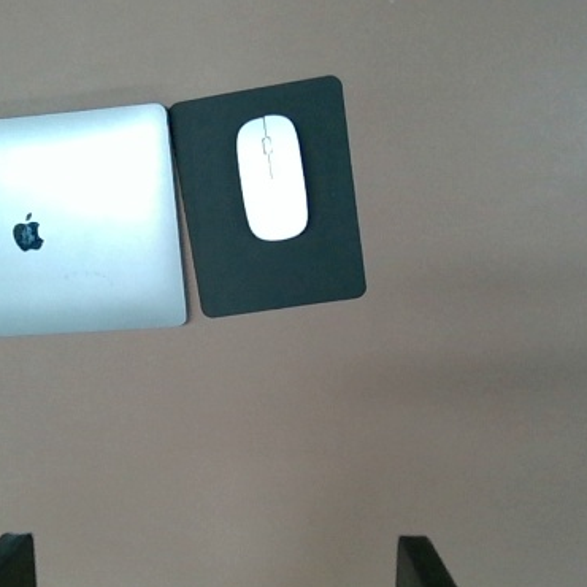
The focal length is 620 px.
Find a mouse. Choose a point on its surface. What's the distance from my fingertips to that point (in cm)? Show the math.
Where the fingertips would meet: pixel (215, 567), depth ~ 16.4 cm
Mouse: pixel (272, 176), depth ~ 57.3 cm
Ahead = object depth - fingertip depth = 57.3 - 16.4 = 40.9 cm
Right of the fingertips ~ 2.7 cm
Down from the fingertips ~ -21.0 cm
Distance = sqrt(ahead**2 + right**2 + down**2) = sqrt(40.9**2 + 2.7**2 + (-21.0)**2) = 46.1 cm
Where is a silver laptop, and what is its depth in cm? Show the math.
Pixel: (29, 224)
Opposite edges: (15, 119), (37, 334)
Apparent size = sqrt((37 - 15)**2 + (334 - 119)**2) = 216 px
Real size ~ 20.9 cm
Depth = focal length * real size / apparent size = 620 * 20.9 / 216 = 60.0 cm
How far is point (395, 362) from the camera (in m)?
0.611
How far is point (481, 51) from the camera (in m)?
0.548
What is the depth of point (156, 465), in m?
0.653
